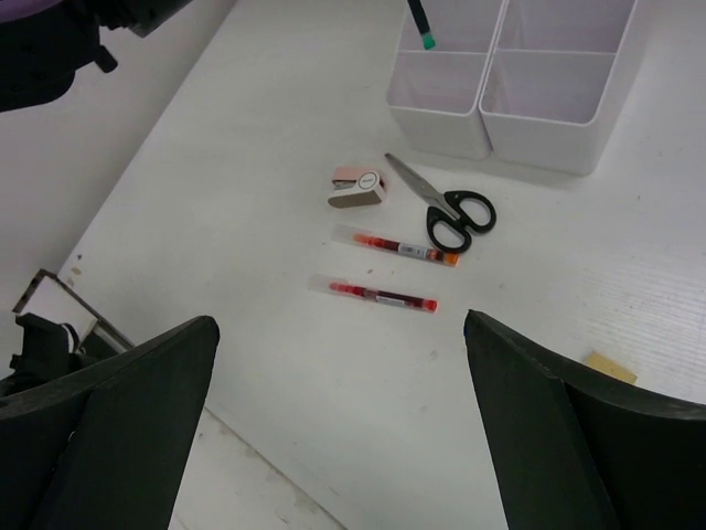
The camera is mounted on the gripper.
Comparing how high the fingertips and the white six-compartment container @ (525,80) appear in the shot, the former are lower.
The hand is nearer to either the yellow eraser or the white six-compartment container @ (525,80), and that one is the yellow eraser.
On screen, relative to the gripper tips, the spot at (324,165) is higher.
